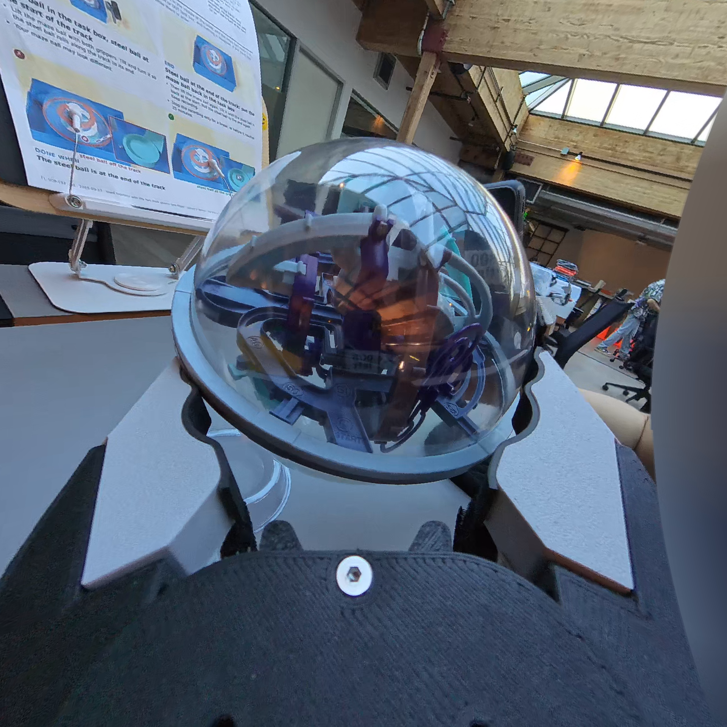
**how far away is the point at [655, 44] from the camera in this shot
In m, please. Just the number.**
2.880

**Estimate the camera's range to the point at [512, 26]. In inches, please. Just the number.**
134.6

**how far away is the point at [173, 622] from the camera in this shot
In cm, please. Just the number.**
4.5

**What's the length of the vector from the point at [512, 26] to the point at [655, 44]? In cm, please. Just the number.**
142.9

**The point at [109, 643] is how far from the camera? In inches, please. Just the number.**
1.8

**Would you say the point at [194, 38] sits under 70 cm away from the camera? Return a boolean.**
true

